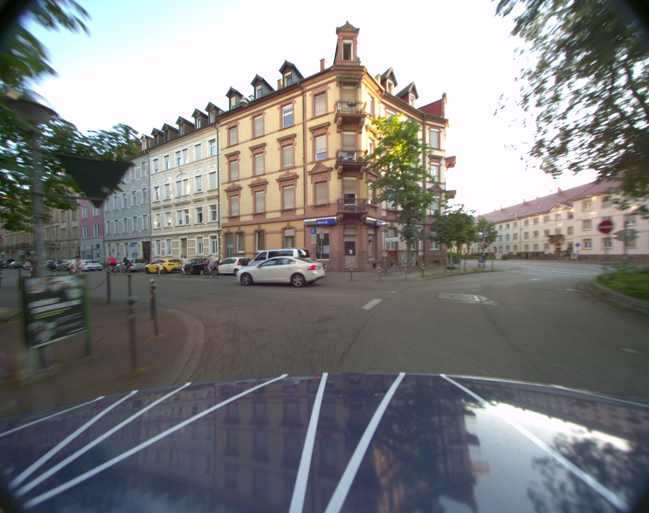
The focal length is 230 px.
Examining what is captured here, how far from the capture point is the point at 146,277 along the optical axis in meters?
19.3

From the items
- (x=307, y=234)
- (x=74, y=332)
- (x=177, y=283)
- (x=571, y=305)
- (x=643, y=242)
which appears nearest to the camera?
(x=74, y=332)

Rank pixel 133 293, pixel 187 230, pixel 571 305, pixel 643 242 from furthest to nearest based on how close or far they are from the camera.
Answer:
pixel 643 242 → pixel 187 230 → pixel 133 293 → pixel 571 305

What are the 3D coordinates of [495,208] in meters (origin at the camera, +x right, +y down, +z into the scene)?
(56.43, -16.91, 75.78)

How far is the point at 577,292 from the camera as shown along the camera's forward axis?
9.48 meters

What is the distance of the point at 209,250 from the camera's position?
25.1m

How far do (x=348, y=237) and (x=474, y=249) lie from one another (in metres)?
76.8

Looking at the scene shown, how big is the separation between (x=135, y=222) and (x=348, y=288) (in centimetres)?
3569

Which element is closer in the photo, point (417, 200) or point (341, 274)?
point (417, 200)

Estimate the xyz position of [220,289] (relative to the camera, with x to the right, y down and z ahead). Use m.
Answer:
(-5.04, 1.47, 10.88)

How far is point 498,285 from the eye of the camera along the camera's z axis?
449 inches

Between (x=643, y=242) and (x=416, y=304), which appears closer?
(x=416, y=304)

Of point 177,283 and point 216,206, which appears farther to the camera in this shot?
point 216,206

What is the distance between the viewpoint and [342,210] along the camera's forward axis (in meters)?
17.5

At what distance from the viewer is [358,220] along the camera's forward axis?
1800 centimetres

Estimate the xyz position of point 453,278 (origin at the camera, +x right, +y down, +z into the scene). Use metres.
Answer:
(8.53, 1.28, 15.23)

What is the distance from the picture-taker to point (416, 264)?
77.4 feet

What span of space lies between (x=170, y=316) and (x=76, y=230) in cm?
5398

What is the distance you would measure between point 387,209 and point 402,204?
7.67 metres

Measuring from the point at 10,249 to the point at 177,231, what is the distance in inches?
2874

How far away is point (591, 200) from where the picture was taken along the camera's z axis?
35.1 m

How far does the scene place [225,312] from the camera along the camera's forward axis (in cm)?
670

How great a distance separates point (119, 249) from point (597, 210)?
71.8 metres
